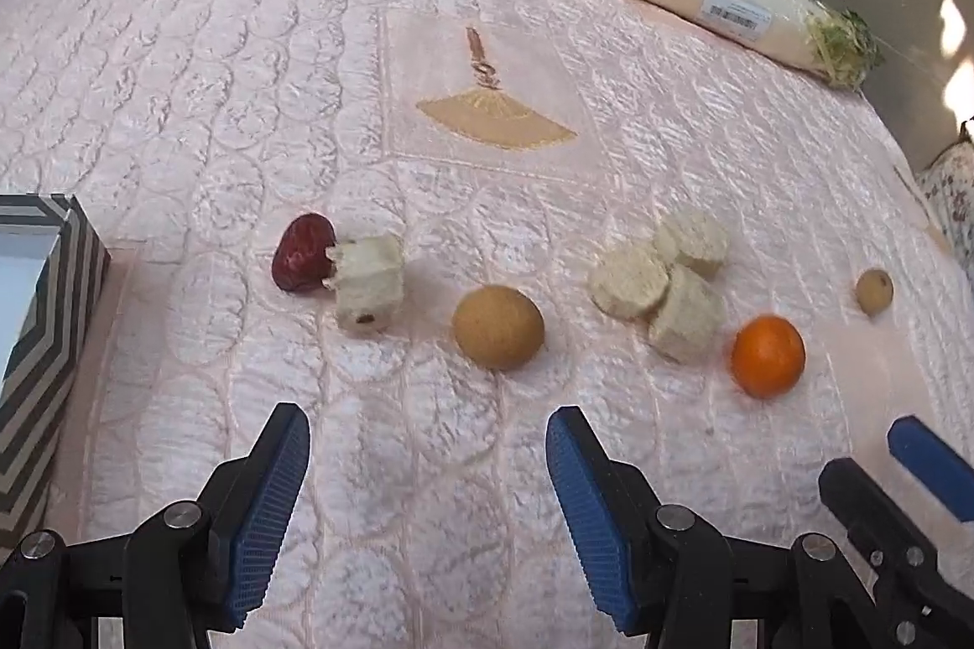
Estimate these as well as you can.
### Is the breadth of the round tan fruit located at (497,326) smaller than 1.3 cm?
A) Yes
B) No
B) No

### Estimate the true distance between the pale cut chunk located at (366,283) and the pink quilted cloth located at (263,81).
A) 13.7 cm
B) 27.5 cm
A) 13.7 cm

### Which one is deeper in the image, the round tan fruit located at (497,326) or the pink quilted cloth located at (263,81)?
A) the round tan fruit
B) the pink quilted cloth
B) the pink quilted cloth

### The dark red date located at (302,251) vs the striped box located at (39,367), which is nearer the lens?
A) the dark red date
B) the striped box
B) the striped box

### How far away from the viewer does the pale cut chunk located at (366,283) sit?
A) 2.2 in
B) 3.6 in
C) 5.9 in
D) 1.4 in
C) 5.9 in

